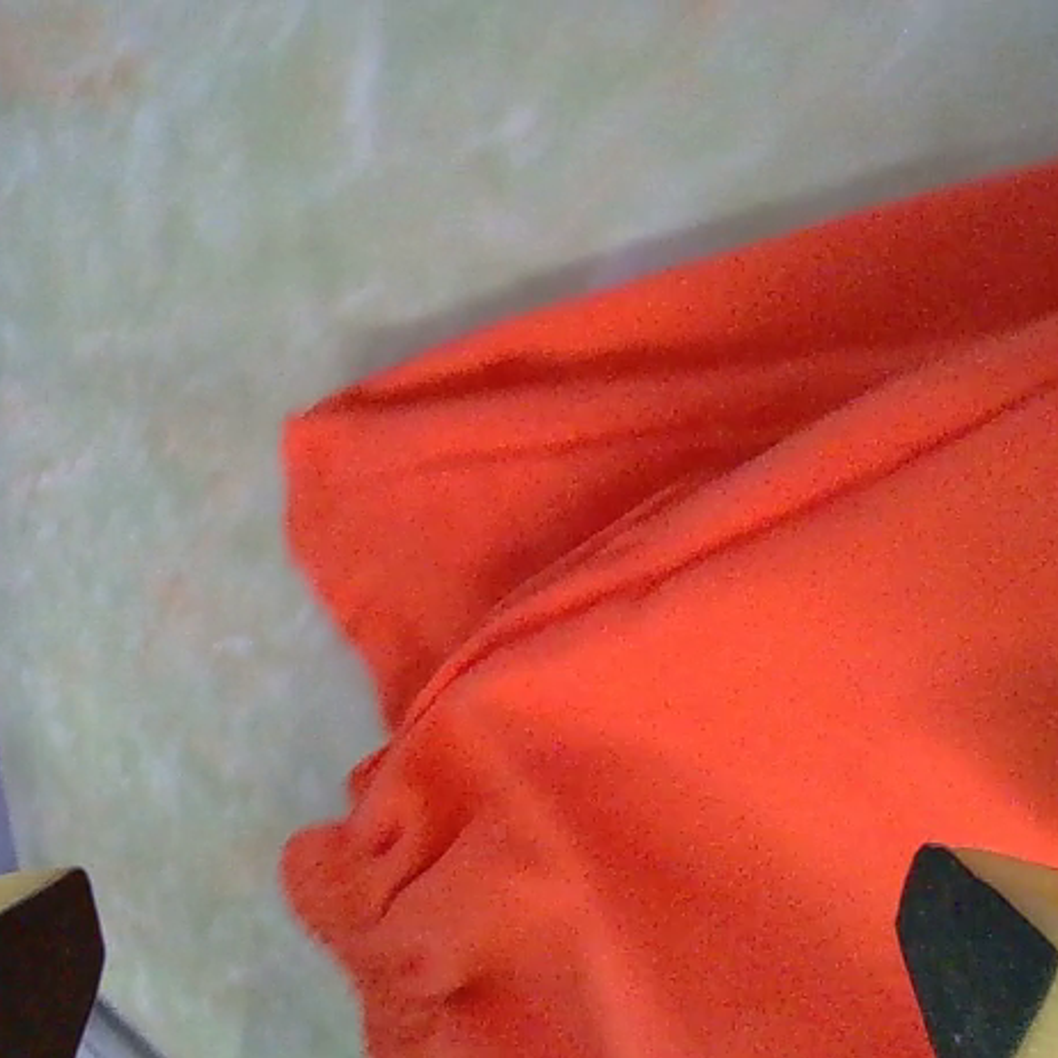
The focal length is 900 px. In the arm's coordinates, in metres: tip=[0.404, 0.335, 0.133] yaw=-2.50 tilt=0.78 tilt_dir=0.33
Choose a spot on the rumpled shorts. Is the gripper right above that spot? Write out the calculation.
Rumpled shorts: pixel (779, 690)
Spot straight below the gripper: (851, 666)
Gap right in the image ≈ -0.013 m
Gap up in the image ≈ -0.007 m
Image right, in the arm's axes = (cos(yaw), sin(yaw)) = (cos(-2.50), sin(-2.50)) = (-0.801, -0.598)
Image up, in the arm's axes = (-sin(yaw), cos(yaw)) = (0.598, -0.801)
Move = gap right × image right + gap up × image up = -0.013 × (-0.801, -0.598) + (-0.007) × (0.598, -0.801) = (0.006, 0.013) m
Target = tip + move = (0.404, 0.335) + (0.006, 0.013) = (0.410, 0.348) m
Length of the move = √(0.006² + 0.013²) = 0.014 m
Lined up (within 0.02 m)? 0.014 < 0.02, so yes
